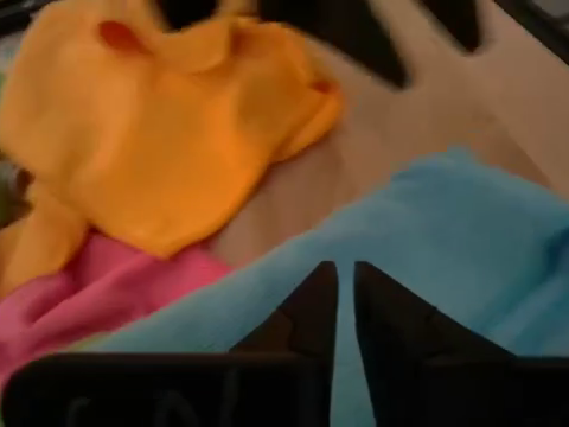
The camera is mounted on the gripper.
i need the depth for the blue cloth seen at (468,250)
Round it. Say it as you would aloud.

sixteen centimetres

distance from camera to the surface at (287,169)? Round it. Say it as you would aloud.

twenty-three centimetres

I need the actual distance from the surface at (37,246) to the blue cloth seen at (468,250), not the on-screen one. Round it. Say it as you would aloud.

twenty-two centimetres

